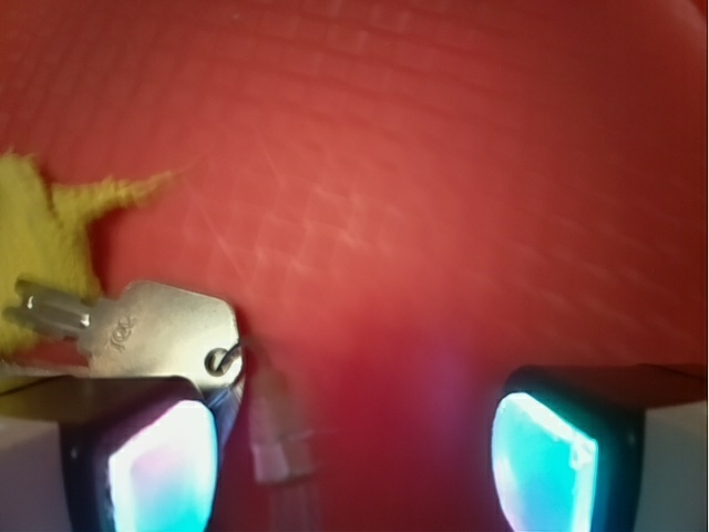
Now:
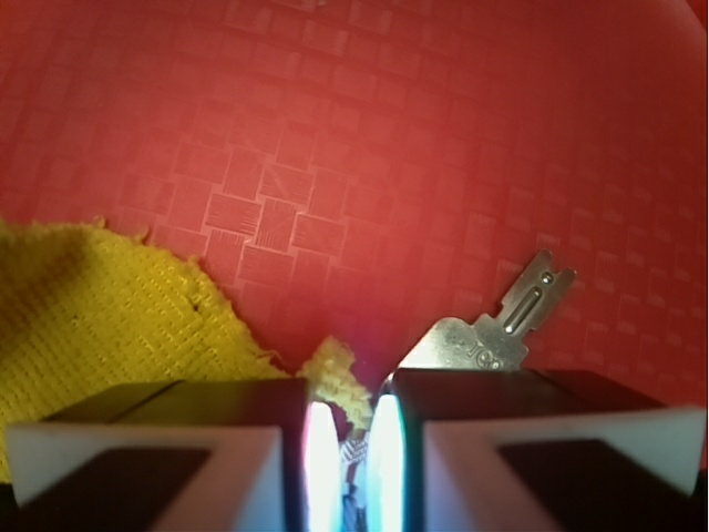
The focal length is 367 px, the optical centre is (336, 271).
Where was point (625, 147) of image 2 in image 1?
[542, 148]
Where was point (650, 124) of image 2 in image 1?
[581, 122]
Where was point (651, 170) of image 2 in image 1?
[577, 171]
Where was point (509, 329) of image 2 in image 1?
moved
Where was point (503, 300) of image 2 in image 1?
moved
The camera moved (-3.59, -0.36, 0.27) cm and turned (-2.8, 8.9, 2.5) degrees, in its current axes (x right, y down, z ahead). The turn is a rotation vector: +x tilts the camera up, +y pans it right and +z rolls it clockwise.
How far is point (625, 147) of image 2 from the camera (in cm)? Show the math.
Same point in image 1: (542, 148)
Lens distortion: too large to triangulate
Depth ≈ 8.0 cm
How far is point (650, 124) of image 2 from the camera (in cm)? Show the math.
Same point in image 1: (581, 122)
Lens distortion: too large to triangulate
Depth ≈ 8.1 cm
